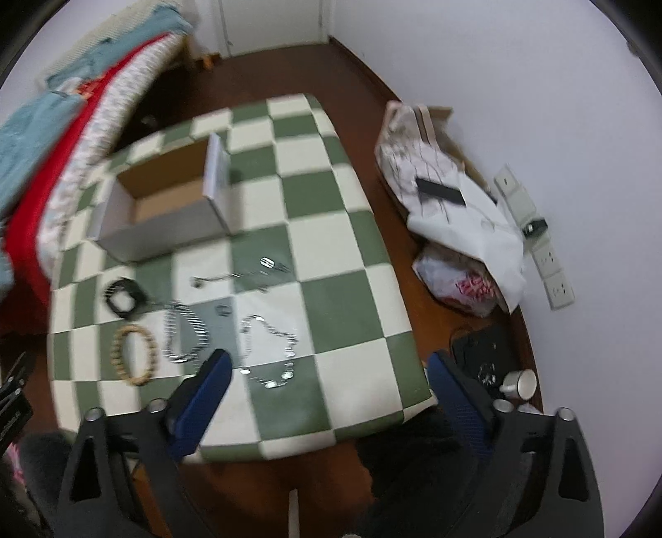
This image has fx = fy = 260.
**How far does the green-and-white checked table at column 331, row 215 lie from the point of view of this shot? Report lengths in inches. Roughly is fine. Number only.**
12

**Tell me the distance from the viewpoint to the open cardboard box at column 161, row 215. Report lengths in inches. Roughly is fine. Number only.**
9

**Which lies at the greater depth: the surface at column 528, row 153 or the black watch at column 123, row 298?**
surface at column 528, row 153

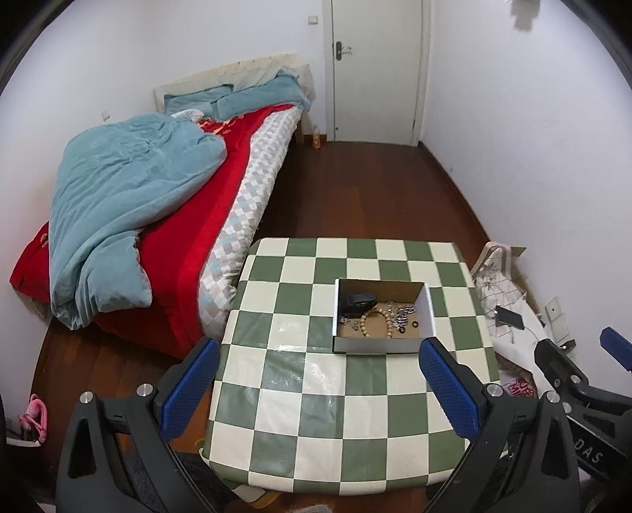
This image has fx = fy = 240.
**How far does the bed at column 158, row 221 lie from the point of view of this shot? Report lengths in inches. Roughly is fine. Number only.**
24

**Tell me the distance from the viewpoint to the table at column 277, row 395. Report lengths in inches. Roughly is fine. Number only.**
15

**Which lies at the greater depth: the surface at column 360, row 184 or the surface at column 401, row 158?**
surface at column 401, row 158

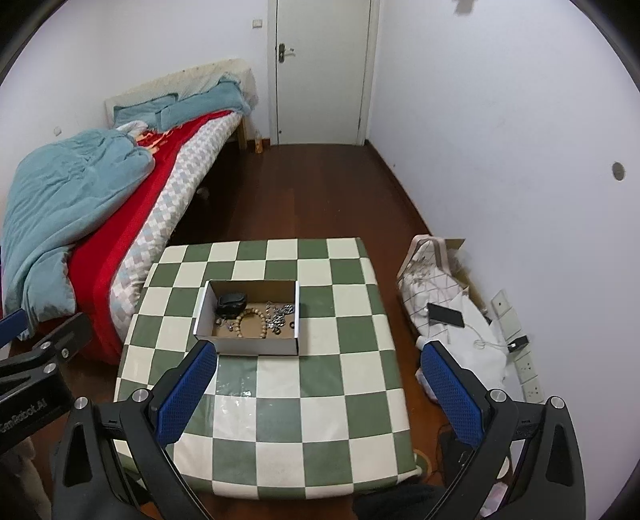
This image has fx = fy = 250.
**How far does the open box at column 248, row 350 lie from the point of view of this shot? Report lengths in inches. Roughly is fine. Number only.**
16

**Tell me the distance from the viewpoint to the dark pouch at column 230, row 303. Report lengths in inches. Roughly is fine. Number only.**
17

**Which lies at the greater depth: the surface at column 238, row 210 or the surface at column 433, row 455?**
surface at column 238, row 210

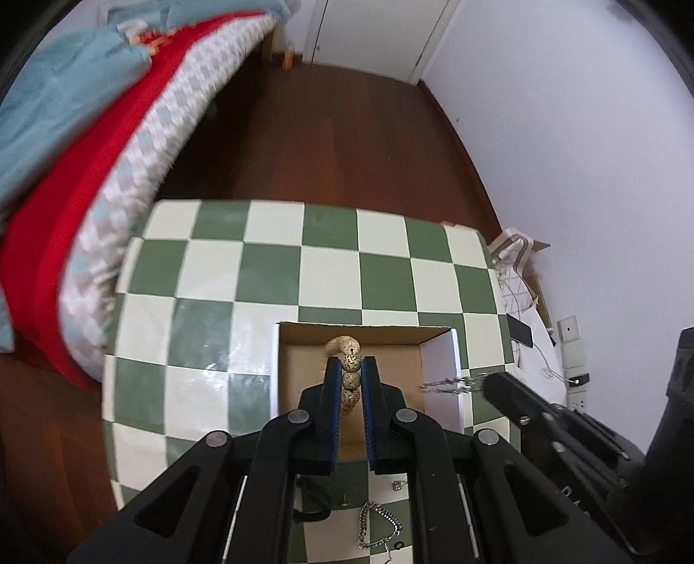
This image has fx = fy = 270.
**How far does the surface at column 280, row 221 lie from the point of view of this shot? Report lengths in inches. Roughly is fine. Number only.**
13

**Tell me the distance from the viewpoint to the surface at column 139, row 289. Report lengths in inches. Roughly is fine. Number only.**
10

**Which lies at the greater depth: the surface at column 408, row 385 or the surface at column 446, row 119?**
surface at column 446, row 119

